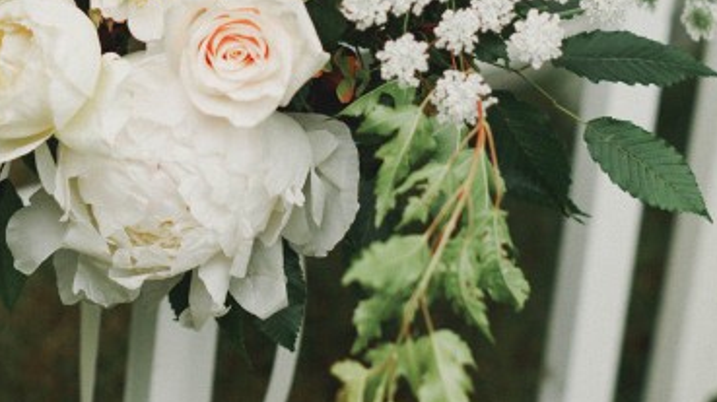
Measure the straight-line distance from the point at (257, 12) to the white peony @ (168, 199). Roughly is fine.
0.1 metres
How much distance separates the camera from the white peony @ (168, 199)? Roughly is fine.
1.3 metres
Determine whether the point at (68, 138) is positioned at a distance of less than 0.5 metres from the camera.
No
